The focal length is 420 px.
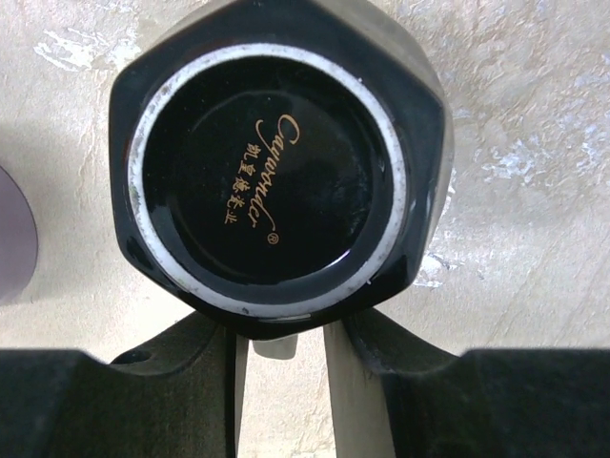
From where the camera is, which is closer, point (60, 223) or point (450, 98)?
point (450, 98)

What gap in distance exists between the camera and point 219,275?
0.09 metres

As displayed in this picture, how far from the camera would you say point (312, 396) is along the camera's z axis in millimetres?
214

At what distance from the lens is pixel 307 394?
214mm

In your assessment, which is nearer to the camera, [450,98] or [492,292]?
[450,98]

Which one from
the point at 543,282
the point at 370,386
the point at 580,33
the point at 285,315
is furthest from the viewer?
the point at 543,282

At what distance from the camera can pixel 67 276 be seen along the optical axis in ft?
0.66

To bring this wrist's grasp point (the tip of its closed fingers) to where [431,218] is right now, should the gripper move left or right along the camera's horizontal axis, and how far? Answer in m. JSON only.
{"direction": "right", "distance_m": 0.032}

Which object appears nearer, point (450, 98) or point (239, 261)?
point (239, 261)

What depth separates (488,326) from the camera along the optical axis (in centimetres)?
19.7

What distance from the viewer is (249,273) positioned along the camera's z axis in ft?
0.29

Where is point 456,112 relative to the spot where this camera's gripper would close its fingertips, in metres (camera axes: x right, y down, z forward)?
(0.068, -0.065, 0.020)

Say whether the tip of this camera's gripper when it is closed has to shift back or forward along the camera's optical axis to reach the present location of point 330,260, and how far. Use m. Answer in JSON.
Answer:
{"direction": "back", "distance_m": 0.061}

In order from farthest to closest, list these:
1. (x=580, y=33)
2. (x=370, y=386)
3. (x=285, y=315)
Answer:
(x=580, y=33) → (x=285, y=315) → (x=370, y=386)

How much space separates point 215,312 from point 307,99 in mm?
48

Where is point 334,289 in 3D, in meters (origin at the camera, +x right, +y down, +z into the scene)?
(0.006, 0.012, 0.085)

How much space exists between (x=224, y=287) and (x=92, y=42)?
0.14 metres

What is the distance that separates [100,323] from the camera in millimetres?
209

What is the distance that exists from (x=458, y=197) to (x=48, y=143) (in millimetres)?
184

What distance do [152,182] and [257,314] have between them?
0.04 m

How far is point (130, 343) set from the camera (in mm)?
211

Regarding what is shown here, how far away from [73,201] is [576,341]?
0.803 feet

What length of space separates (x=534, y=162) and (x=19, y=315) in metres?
0.26

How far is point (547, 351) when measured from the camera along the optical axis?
0.04m

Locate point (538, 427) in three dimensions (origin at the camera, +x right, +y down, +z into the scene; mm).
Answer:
(17, 15, 31)

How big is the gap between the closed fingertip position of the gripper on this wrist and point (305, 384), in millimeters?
89

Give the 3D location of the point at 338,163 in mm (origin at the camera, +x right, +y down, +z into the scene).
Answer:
(7, -13, 85)
